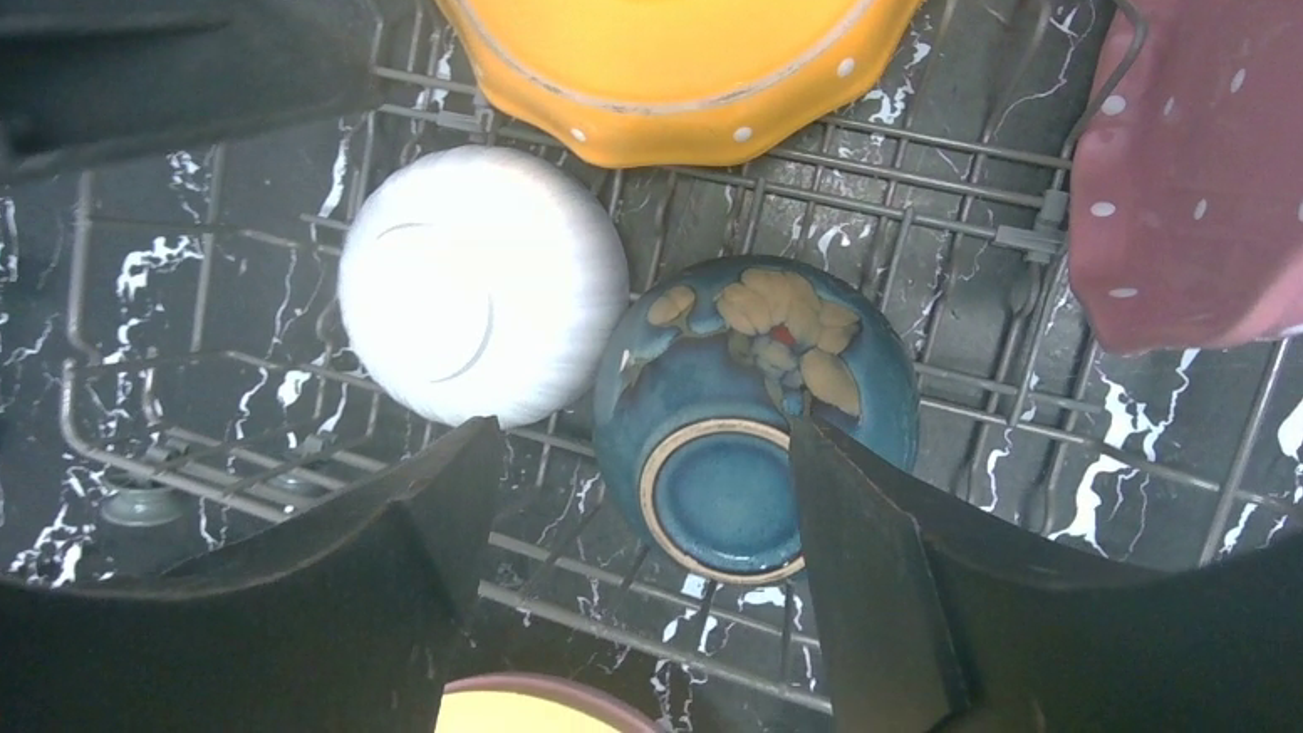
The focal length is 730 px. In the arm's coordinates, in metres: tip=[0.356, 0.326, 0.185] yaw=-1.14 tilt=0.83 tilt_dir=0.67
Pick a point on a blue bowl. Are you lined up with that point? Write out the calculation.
Blue bowl: at (753, 346)
Going straight down, the gripper lands at: (704, 382)
Gap right in the picture ≈ 0.015 m
Gap up in the picture ≈ 0.011 m
Picture right, in the arm's axes = (cos(yaw), sin(yaw)) = (cos(-1.14), sin(-1.14)) = (0.418, -0.909)
Picture up, in the arm's axes = (-sin(yaw), cos(yaw)) = (0.909, 0.418)
Move = gap right × picture right + gap up × picture up = 0.015 × (0.418, -0.909) + 0.011 × (0.909, 0.418) = (0.016, -0.009) m
Target = tip + move = (0.356, 0.326) + (0.016, -0.009) = (0.372, 0.317) m
Length of the move = √(0.016² + (-0.009)²) = 0.018 m
Lined up (within 0.02 m)? 0.018 < 0.02, so yes
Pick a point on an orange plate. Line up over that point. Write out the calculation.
Orange plate: at (669, 44)
Going straight down, the gripper lands at: (704, 382)
Gap right in the picture ≈ -0.016 m
Gap up in the picture ≈ 0.110 m
Picture right, in the arm's axes = (cos(yaw), sin(yaw)) = (cos(-1.14), sin(-1.14)) = (0.418, -0.909)
Picture up, in the arm's axes = (-sin(yaw), cos(yaw)) = (0.909, 0.418)
Move = gap right × picture right + gap up × picture up = -0.016 × (0.418, -0.909) + 0.110 × (0.909, 0.418) = (0.093, 0.061) m
Target = tip + move = (0.356, 0.326) + (0.093, 0.061) = (0.449, 0.387) m
Length of the move = √(0.093² + 0.061²) = 0.111 m
Lined up to begin with (within 0.02 m)? 0.111 ≥ 0.02, so no
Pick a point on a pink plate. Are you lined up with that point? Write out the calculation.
Pink plate: at (1218, 170)
Going straight down, the gripper lands at: (704, 382)
Gap right in the picture ≈ 0.136 m
Gap up in the picture ≈ 0.060 m
Picture right, in the arm's axes = (cos(yaw), sin(yaw)) = (cos(-1.14), sin(-1.14)) = (0.418, -0.909)
Picture up, in the arm's axes = (-sin(yaw), cos(yaw)) = (0.909, 0.418)
Move = gap right × picture right + gap up × picture up = 0.136 × (0.418, -0.909) + 0.060 × (0.909, 0.418) = (0.111, -0.099) m
Target = tip + move = (0.356, 0.326) + (0.111, -0.099) = (0.467, 0.227) m
Length of the move = √(0.111² + (-0.099)²) = 0.149 m
Lined up (within 0.02 m)? 0.149 ≥ 0.02, so no
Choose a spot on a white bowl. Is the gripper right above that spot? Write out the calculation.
White bowl: at (482, 289)
Going straight down, the gripper lands at: (704, 382)
Gap right in the picture ≈ -0.077 m
Gap up in the picture ≈ 0.028 m
Picture right, in the arm's axes = (cos(yaw), sin(yaw)) = (cos(-1.14), sin(-1.14)) = (0.418, -0.909)
Picture up, in the arm's axes = (-sin(yaw), cos(yaw)) = (0.909, 0.418)
Move = gap right × picture right + gap up × picture up = -0.077 × (0.418, -0.909) + 0.028 × (0.909, 0.418) = (-0.007, 0.082) m
Target = tip + move = (0.356, 0.326) + (-0.007, 0.082) = (0.349, 0.408) m
Length of the move = √((-0.007)² + 0.082²) = 0.082 m
Lined up (within 0.02 m)? 0.082 ≥ 0.02, so no
